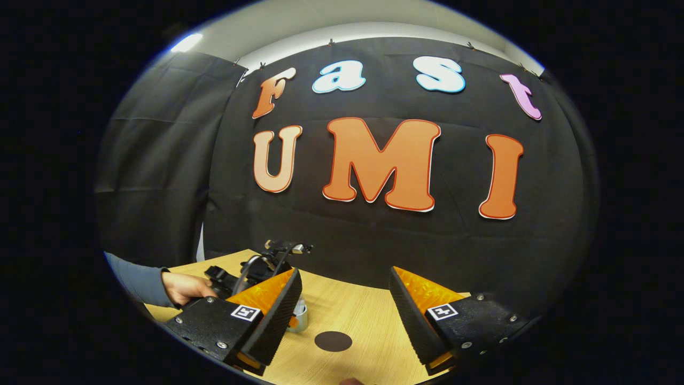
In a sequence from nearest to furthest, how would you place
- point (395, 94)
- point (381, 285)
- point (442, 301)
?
1. point (442, 301)
2. point (395, 94)
3. point (381, 285)

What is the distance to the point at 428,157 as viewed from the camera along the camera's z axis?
417mm

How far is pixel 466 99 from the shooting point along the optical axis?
348 millimetres

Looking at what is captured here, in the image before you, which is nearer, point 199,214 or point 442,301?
point 442,301

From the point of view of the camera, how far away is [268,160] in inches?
26.26

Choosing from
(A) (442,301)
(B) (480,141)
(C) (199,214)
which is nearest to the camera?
(A) (442,301)

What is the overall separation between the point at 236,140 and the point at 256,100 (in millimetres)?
279

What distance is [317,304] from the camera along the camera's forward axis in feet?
1.507

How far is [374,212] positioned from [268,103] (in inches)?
29.73

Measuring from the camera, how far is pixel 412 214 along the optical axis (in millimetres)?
460

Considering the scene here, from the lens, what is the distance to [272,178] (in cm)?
65.7

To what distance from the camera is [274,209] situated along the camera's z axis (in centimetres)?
67.8

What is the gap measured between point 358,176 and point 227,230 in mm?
727

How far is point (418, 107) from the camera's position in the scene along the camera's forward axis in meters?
0.419

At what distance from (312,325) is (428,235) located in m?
0.453

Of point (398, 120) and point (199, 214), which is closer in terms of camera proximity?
point (398, 120)

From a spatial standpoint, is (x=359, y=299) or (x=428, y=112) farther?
(x=359, y=299)

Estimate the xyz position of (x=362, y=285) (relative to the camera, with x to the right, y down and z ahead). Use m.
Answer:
(0.075, 0.392, 0.584)

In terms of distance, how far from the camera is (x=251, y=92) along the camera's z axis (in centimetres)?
70.3

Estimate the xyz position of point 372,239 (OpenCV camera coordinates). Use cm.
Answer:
(9.2, 15.2, 52.4)

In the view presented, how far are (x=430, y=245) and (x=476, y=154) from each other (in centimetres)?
33.4

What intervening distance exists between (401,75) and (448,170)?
0.411 meters

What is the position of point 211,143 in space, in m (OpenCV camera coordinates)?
(-0.732, -0.340, 0.698)
